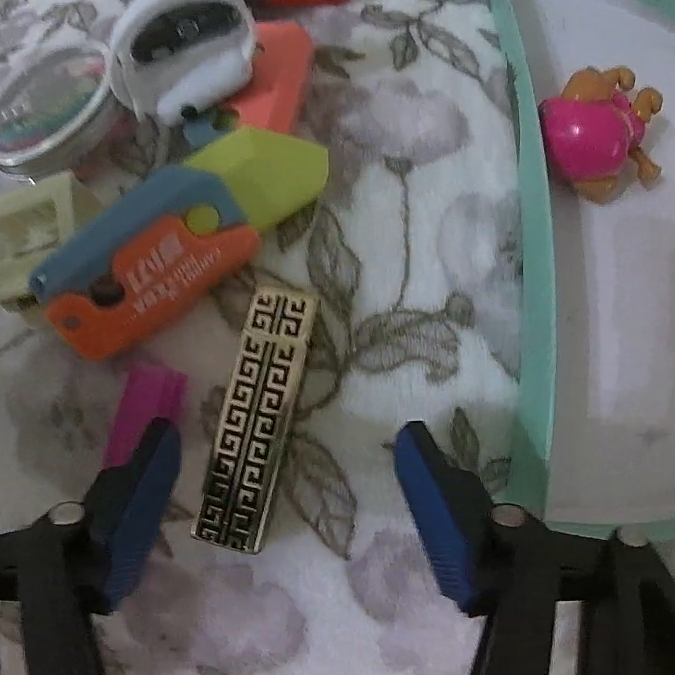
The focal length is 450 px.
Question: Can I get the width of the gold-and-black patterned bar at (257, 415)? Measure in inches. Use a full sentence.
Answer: From the image, the width of the gold-and-black patterned bar at (257, 415) is estimated at 0.8 inches.

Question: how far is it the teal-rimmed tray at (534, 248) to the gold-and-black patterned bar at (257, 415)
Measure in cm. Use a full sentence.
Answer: In the real scene, the teal-rimmed tray at (534, 248) and the gold-and-black patterned bar at (257, 415) are separated by 10.2 centimeters, point to point.

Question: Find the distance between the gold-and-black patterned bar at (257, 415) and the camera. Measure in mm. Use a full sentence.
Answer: The z-distance from the camera to the gold-and-black patterned bar at (257, 415) is 125 millimeters.

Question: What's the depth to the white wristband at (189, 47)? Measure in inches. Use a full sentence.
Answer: The white wristband at (189, 47) is at a depth of 5.4 inches.

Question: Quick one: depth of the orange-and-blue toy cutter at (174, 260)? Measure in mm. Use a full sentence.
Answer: The z-distance from the camera to the orange-and-blue toy cutter at (174, 260) is 134 millimeters.

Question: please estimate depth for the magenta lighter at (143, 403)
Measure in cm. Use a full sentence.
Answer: Measured from the camera, the magenta lighter at (143, 403) is 13.5 centimeters away.

